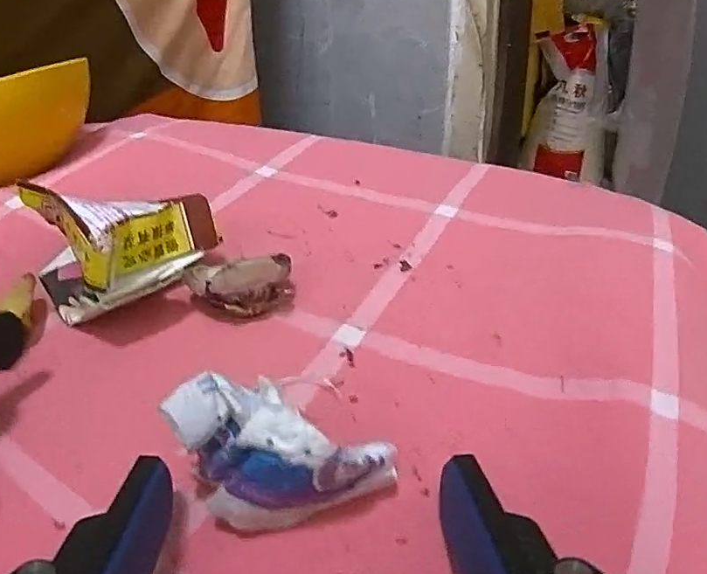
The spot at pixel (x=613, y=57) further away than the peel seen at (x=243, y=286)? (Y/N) Y
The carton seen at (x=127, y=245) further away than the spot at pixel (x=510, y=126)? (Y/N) N
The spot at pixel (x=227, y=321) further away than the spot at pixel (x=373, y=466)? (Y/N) Y
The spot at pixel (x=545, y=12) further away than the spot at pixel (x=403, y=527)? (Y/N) Y
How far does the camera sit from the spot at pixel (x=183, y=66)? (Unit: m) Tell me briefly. About 0.491 metres from the camera.
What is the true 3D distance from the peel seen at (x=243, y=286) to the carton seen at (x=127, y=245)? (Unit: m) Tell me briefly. 0.046 metres
